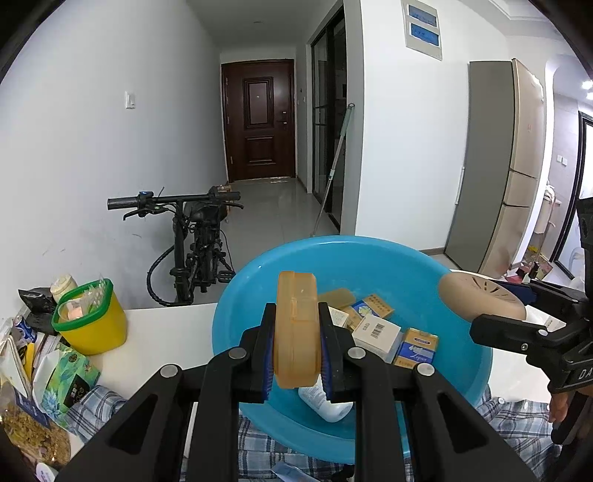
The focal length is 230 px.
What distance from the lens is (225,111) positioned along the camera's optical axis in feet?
10.416

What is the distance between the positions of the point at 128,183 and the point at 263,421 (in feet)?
3.732

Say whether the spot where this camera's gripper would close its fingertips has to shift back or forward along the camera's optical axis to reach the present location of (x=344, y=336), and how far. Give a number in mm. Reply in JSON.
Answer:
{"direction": "back", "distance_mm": 39}

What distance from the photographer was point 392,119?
1167mm

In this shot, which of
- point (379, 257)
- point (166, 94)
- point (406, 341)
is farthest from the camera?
point (166, 94)

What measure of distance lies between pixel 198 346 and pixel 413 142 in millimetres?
1595

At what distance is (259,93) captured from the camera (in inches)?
122.12

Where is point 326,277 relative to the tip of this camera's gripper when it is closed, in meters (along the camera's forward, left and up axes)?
(0.257, -0.053, -0.012)

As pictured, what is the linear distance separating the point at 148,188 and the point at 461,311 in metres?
1.376

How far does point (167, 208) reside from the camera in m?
0.598

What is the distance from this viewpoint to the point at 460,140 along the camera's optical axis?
124.7 centimetres

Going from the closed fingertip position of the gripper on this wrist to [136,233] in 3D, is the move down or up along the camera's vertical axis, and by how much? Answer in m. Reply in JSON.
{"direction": "up", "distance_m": 0.118}

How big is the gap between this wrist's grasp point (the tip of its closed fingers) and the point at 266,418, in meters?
0.101

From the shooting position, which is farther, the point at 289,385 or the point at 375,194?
the point at 375,194

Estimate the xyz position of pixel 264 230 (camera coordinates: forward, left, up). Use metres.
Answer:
(2.328, 0.324, 0.211)

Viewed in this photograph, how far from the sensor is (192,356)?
28.8 cm

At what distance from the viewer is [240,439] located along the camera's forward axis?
18.8cm

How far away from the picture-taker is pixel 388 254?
1.199 ft

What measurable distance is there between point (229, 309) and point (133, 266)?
3.056 ft

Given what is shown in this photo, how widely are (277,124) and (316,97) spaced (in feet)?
3.953

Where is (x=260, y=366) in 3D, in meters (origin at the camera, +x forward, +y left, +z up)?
(0.075, 0.013, -0.042)

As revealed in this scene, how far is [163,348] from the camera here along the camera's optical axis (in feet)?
0.967

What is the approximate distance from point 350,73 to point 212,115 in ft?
7.028

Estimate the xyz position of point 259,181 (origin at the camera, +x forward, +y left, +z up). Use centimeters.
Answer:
(392.1, 63.8, 124.5)

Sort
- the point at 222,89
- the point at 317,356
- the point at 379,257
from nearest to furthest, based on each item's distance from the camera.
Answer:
1. the point at 317,356
2. the point at 379,257
3. the point at 222,89

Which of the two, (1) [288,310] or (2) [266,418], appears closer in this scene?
(1) [288,310]
